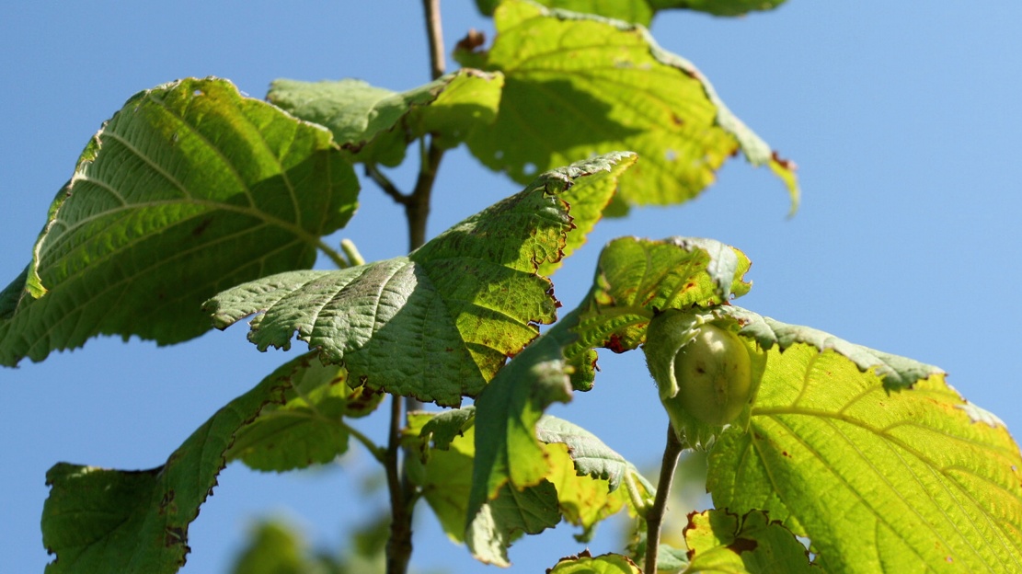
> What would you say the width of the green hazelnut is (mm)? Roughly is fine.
18 millimetres
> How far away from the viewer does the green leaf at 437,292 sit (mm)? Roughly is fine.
310 millimetres
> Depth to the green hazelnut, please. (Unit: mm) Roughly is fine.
286 millimetres
